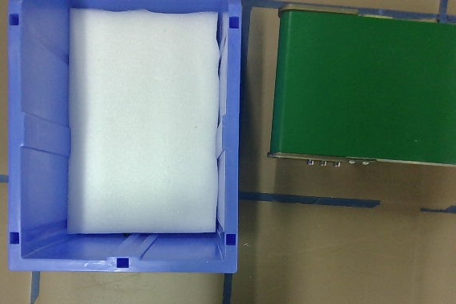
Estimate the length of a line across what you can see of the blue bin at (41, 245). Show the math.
True size ≈ 20.3 cm
Edges: (9, 136), (238, 136)
Size in pixels = 238 - 9 = 229 px
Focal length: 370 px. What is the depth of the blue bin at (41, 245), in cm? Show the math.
Distance from the camera = focal length * true size / size in pixels = 370 * 20.3 / 229 = 32.8 cm
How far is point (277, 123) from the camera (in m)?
0.40
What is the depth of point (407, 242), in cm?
46.8
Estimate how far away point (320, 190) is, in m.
0.47
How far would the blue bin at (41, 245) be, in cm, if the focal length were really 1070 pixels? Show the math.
Distance from the camera = focal length * true size / size in pixels = 1070 * 20.3 / 229 = 94.9 cm
